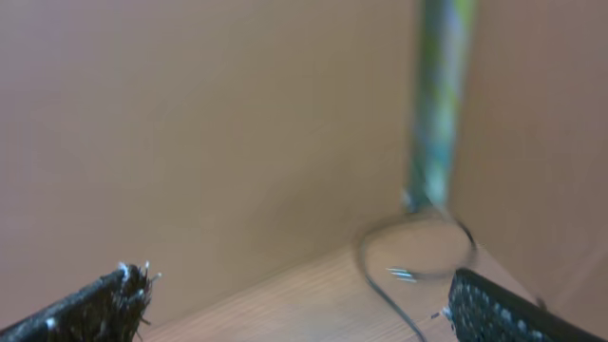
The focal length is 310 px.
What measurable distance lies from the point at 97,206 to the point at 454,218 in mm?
522

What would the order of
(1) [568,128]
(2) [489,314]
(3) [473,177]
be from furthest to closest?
(3) [473,177], (1) [568,128], (2) [489,314]

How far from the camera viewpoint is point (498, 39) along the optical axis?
0.318 metres

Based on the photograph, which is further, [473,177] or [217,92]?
[473,177]

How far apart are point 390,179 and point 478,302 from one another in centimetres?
40.8

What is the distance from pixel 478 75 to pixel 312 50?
20.2 centimetres

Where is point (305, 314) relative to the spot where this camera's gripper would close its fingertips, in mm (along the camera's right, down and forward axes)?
(7, 180, 358)

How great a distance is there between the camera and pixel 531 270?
396 mm

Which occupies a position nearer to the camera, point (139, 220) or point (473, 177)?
point (139, 220)

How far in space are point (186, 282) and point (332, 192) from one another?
0.819 feet

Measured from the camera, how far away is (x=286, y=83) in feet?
1.084

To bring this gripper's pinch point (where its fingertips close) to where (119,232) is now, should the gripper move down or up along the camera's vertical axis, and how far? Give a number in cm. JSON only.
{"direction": "down", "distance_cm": 3.9}

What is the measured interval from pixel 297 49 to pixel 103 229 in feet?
0.975

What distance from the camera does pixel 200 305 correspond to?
48.8 centimetres

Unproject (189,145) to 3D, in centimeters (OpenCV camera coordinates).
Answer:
(-12.0, -2.5, 33.1)

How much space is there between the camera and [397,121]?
1.368ft

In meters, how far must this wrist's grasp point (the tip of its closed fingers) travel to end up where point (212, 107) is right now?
0.259

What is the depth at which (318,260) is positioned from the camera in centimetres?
51.7

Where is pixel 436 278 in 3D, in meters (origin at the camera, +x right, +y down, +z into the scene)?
(0.200, 0.162, 0.453)

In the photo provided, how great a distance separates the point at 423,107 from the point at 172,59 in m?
0.350

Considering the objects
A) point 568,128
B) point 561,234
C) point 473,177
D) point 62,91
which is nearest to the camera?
point 62,91

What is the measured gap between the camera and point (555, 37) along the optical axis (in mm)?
265

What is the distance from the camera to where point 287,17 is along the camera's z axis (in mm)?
294

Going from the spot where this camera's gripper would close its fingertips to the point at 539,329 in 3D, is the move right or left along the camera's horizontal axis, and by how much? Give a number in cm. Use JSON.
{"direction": "right", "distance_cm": 4.8}

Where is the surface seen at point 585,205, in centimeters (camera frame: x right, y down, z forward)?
(27.6, 3.5, 29.6)

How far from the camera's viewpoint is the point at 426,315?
1.372 feet

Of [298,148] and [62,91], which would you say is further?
[298,148]
